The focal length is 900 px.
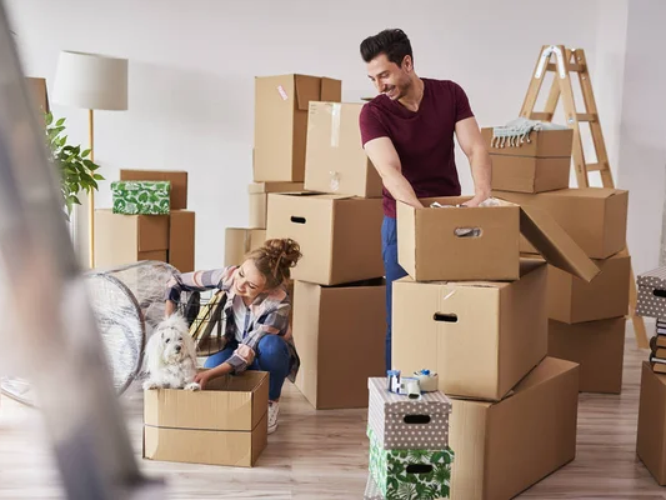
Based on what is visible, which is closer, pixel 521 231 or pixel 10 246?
pixel 10 246

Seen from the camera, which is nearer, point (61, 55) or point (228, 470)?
point (228, 470)

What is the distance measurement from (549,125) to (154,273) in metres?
1.65

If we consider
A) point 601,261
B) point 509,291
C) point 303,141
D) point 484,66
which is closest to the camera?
point 509,291

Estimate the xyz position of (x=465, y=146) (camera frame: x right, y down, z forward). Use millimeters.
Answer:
(415, -323, 2813)

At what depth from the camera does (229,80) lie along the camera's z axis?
16.3ft

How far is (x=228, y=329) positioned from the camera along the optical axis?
125 inches

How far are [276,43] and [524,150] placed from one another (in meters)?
2.01

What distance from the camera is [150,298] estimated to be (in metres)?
3.19

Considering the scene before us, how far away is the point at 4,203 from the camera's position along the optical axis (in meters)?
0.33

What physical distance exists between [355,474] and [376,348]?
73cm

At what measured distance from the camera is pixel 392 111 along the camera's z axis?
2781mm

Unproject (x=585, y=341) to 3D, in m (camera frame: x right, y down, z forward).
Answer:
(1.00, 0.37, 3.57)

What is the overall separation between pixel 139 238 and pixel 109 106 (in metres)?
0.77

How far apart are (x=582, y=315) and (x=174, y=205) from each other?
197 cm

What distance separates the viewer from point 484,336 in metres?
2.38

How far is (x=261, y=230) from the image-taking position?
4.35 meters

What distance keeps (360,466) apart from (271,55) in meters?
2.84

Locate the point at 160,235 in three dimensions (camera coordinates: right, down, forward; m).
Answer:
(-0.80, -0.07, 4.16)

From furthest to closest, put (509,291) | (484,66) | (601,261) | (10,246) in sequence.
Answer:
1. (484,66)
2. (601,261)
3. (509,291)
4. (10,246)

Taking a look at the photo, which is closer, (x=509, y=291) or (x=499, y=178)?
(x=509, y=291)

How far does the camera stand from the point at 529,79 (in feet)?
16.8

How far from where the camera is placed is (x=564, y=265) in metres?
2.63
